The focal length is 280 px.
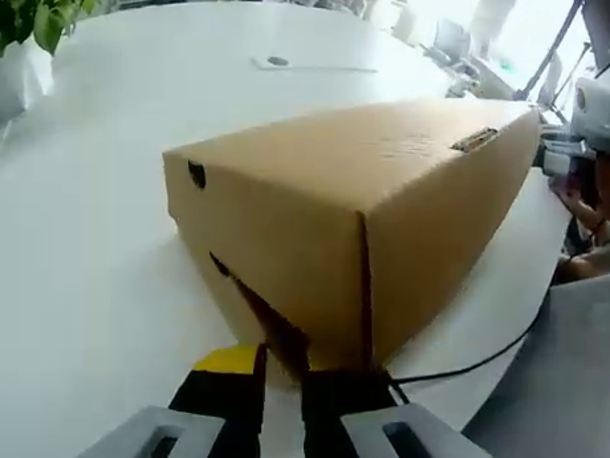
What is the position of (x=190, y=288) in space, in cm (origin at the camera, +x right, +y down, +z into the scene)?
(-8.9, 4.7, 20.2)

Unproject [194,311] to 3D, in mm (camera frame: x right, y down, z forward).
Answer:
(-82, 63, 193)

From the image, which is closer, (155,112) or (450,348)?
(450,348)

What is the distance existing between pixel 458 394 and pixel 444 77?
91.5cm

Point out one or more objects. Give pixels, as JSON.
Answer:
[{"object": "closed cardboard shoe box", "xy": [360, 214]}]

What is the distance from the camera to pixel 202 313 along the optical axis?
0.194m

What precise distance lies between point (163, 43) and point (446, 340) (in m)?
0.679

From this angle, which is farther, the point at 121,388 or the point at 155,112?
the point at 155,112

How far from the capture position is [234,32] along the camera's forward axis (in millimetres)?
519

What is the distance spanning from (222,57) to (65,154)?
0.327 metres

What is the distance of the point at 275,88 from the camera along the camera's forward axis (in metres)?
0.397

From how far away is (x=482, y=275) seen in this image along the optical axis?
0.967 feet

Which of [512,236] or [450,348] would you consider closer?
[450,348]

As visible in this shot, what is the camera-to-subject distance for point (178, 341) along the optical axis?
177 millimetres

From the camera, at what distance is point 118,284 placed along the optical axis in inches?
7.22

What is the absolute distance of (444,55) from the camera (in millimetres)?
2085

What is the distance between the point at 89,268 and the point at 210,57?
420mm

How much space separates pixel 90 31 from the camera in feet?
1.424
